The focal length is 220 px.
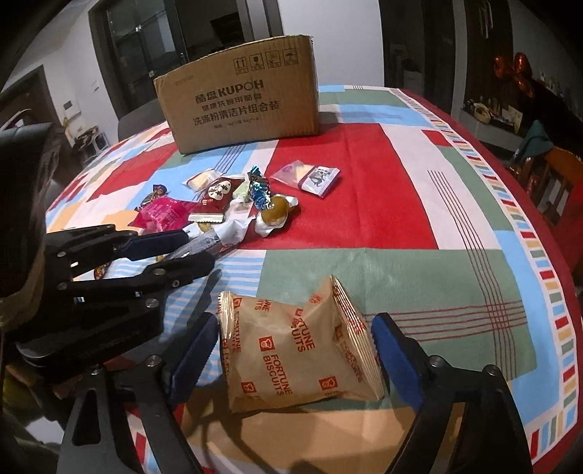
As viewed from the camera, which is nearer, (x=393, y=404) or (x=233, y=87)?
(x=393, y=404)

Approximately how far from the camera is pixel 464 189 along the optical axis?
18.5cm

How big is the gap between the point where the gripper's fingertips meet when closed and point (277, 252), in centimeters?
5.3

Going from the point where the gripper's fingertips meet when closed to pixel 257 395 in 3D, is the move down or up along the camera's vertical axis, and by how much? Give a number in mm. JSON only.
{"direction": "down", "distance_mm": 29}

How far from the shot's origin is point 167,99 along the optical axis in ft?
0.790

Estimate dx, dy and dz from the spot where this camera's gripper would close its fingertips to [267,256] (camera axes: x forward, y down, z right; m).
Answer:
(0.035, -0.033, -0.021)

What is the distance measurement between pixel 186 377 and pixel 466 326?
15.4 centimetres

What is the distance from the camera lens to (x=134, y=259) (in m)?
0.135

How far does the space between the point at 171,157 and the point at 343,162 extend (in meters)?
0.312

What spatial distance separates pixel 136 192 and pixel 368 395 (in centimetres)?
38.4

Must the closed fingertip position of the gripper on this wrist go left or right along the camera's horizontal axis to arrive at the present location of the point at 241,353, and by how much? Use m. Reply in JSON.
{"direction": "left", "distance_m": 0.025}

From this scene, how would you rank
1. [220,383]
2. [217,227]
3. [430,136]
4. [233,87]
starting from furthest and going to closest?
[430,136], [233,87], [217,227], [220,383]

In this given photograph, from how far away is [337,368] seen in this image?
0.085 metres

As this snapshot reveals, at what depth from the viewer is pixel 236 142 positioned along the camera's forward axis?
30.6 centimetres

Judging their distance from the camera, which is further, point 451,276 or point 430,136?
point 430,136

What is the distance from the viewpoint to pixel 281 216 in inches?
6.87

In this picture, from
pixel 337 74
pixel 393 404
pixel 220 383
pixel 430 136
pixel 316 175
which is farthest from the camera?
pixel 337 74

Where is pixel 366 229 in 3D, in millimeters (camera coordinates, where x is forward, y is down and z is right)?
(168, -16, 55)

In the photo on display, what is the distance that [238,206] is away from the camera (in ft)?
0.671

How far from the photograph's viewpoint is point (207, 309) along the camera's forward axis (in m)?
0.143

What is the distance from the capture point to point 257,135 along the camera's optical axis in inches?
11.58

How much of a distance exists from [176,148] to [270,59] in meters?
0.273

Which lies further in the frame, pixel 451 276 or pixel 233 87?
pixel 233 87

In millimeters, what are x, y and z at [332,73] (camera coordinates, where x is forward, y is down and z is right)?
(1066, -1108, 238)

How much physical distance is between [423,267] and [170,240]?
7.34 inches

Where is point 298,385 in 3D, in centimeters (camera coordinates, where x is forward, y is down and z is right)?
(8.4, 5.7, 0.1)

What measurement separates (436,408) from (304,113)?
0.319m
